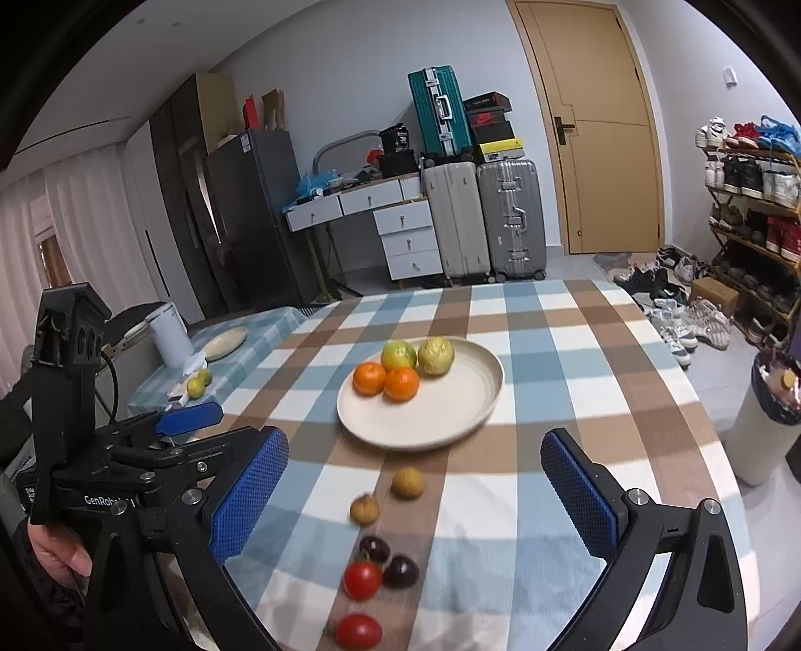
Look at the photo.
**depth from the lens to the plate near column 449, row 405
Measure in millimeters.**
It's about 352mm away.

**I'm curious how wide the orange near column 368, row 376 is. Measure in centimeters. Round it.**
I'd say 4cm.

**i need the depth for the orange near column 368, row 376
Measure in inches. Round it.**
Depth: 15in.

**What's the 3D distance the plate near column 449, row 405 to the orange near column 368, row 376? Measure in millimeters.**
Roughly 107mm.

